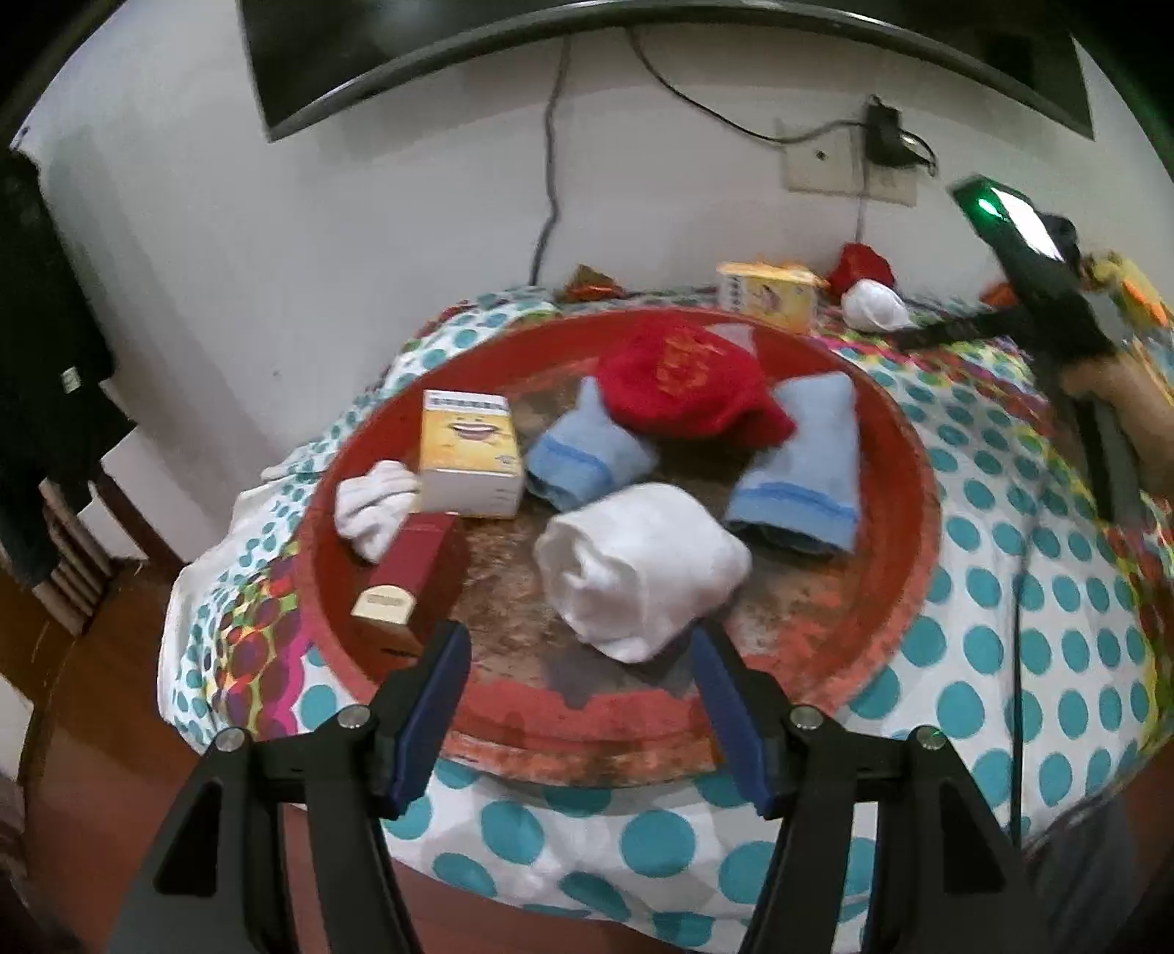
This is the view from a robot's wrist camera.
Is the yellow box @ <470, 461> thinner than 20 mm across? (yes/no)

No.

To put the yellow box @ <470, 461> at the red tray @ <548, 710>, which way in the frame must it move? Answer with up or down.

down

How must the maroon box @ <413, 588> translate in the camera frame (left/right, up/down, forward/back) to arrive where the red tray @ <548, 710> is? (in millimeters) Positive means left and up and forward.

(-56, -43, -17)

